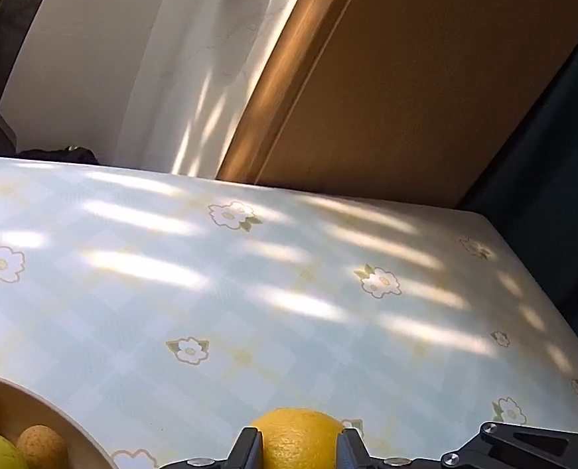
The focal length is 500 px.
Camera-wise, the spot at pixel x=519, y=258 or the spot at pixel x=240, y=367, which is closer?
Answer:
It looks like the spot at pixel x=240, y=367 is nearer.
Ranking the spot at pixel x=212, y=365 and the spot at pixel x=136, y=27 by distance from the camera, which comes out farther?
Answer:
The spot at pixel x=136, y=27, by depth.
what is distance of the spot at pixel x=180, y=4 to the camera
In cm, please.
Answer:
Roughly 79.0 cm.
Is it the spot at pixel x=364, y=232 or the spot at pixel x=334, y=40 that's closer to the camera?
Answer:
Going with the spot at pixel x=334, y=40.
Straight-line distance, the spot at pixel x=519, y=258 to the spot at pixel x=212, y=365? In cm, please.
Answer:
approx 53.4 cm
